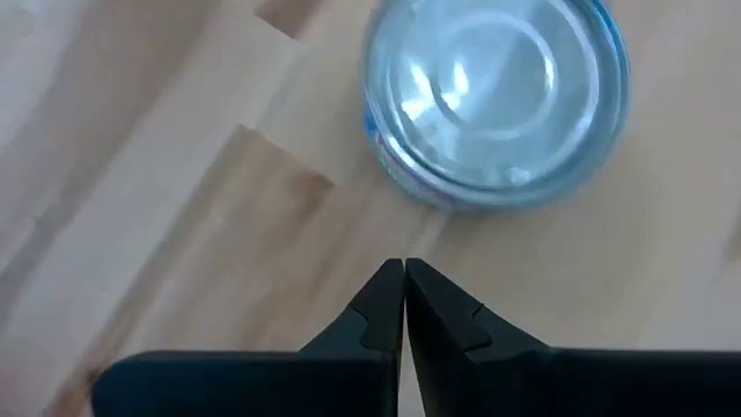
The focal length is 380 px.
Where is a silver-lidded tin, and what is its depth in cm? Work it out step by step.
Location: (497, 97)
Edges: (364, 104), (626, 104)
Span in the image = 626 - 364 = 262 px
Actual span ≈ 8.3 cm
Depth = focal length · actual span / span in the image = 380 · 8.3 / 262 = 12.0 cm
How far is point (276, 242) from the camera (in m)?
0.14
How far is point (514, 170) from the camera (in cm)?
11.7
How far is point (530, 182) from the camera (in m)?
0.12
